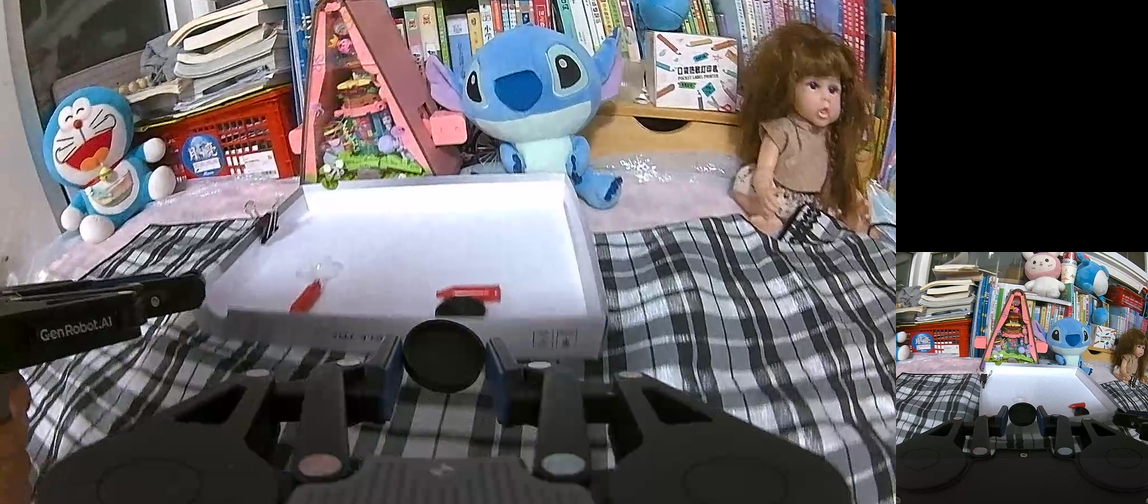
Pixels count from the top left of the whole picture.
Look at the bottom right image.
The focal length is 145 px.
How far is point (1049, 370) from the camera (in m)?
0.43
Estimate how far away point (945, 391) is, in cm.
28.8
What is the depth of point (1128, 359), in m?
0.48
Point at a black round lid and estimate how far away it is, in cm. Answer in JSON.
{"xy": [1022, 414], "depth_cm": 16.2}
